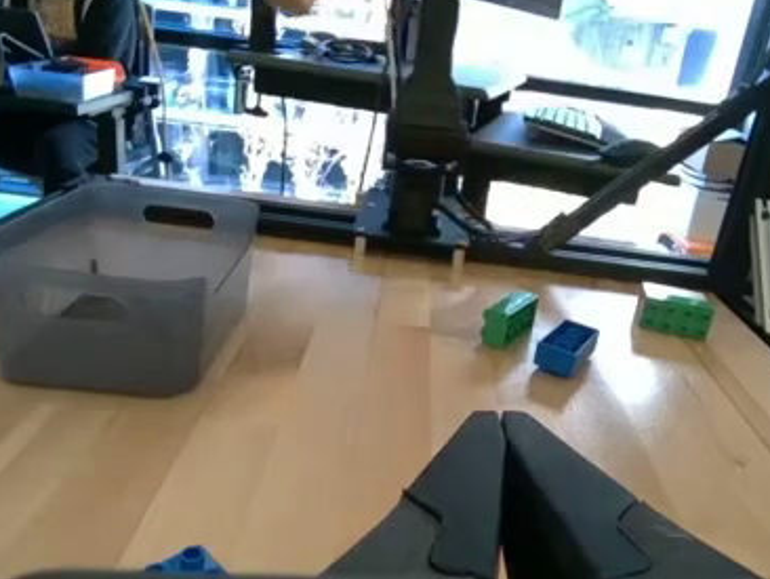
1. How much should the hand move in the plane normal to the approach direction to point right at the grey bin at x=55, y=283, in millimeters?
241 millimeters to the left; 60 millimeters down.
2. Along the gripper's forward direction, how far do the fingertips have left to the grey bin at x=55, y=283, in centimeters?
29.3 centimeters.
